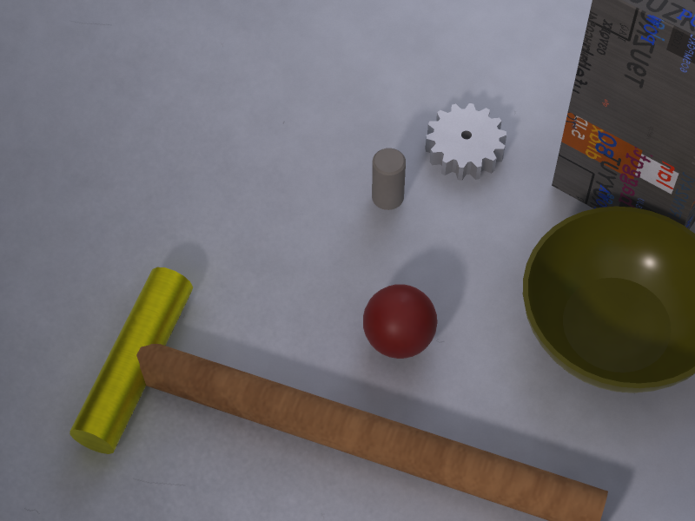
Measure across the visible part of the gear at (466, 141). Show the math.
Real span ~ 5.1 cm
Opposite edges: (426, 141), (505, 141)
Span in the image = 505 - 426 = 79 px
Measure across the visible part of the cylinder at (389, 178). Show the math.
Real span ~ 1.9 cm
Opposite edges: (372, 178), (404, 178)
Span in the image = 404 - 372 = 32 px
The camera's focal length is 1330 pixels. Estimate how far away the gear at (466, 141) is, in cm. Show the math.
Depth = focal length * real span / span in the image = 1330 * 5.1 / 79 = 85.9 cm
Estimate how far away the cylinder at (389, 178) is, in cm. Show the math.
Depth = focal length * real span / span in the image = 1330 * 1.9 / 32 = 79.0 cm
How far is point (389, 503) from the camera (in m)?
0.73
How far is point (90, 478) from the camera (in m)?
0.74
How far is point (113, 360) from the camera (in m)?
0.75
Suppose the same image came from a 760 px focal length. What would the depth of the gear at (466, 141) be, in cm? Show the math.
Depth = focal length * real span / span in the image = 760 * 5.1 / 79 = 49.1 cm
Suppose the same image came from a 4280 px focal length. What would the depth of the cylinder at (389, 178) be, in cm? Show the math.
Depth = focal length * real span / span in the image = 4280 * 1.9 / 32 = 254.1 cm
